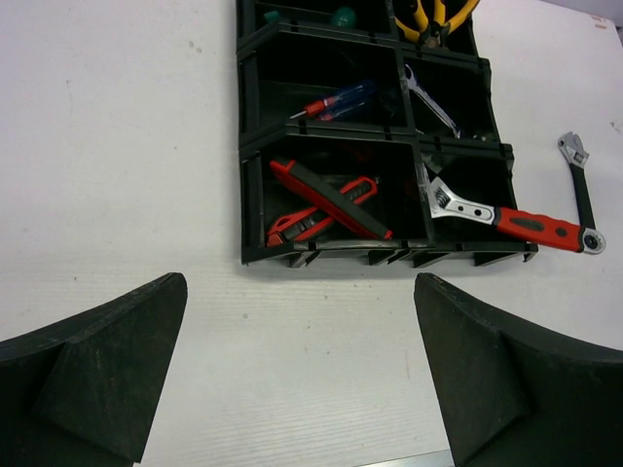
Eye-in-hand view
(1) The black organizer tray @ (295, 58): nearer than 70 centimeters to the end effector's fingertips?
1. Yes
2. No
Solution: 1
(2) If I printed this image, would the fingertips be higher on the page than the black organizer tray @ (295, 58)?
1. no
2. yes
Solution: 1
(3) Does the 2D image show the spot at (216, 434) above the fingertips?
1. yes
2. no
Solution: 2
